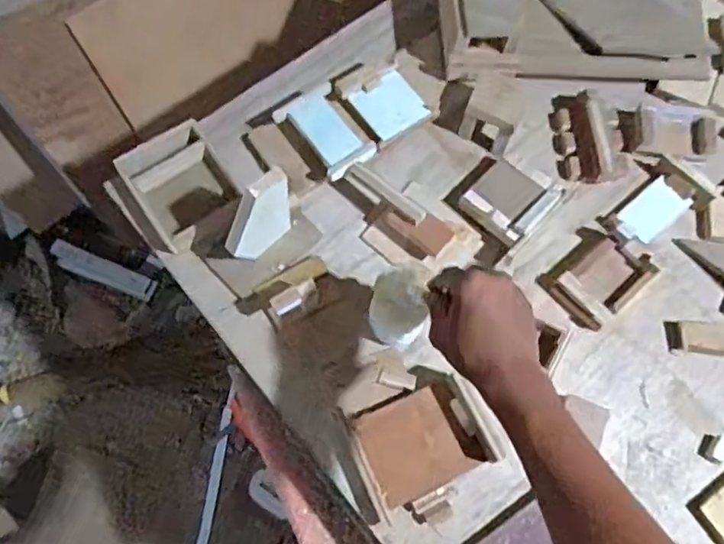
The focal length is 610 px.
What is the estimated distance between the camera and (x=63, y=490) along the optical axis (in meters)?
1.380

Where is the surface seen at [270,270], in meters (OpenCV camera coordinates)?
(-0.111, -0.001, 0.740)

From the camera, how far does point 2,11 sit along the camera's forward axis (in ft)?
3.187

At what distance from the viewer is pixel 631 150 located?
0.803m

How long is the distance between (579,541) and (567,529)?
10 millimetres

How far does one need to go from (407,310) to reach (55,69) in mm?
853

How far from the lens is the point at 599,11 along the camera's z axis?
877mm

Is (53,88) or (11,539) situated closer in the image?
(53,88)

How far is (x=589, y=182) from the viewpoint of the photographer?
2.577 feet

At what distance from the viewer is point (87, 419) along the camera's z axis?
142.2 centimetres

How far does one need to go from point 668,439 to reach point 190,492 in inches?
40.80

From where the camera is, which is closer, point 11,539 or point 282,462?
point 282,462

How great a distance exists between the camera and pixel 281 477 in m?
0.751

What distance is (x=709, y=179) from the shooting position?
0.783 m

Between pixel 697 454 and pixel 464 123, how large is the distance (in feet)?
1.580

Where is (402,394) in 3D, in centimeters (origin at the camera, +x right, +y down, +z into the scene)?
(4.6, 13.9, 68.5)

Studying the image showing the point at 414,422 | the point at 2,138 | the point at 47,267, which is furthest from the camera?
the point at 47,267

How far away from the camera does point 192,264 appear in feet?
2.409

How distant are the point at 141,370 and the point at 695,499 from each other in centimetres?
120.0

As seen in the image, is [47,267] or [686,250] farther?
[47,267]

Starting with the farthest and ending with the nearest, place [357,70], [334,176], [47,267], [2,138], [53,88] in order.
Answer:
1. [47,267]
2. [2,138]
3. [53,88]
4. [357,70]
5. [334,176]

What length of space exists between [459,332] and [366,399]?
0.711 ft

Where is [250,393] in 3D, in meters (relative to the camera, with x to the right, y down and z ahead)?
(-0.140, 0.153, 0.759)
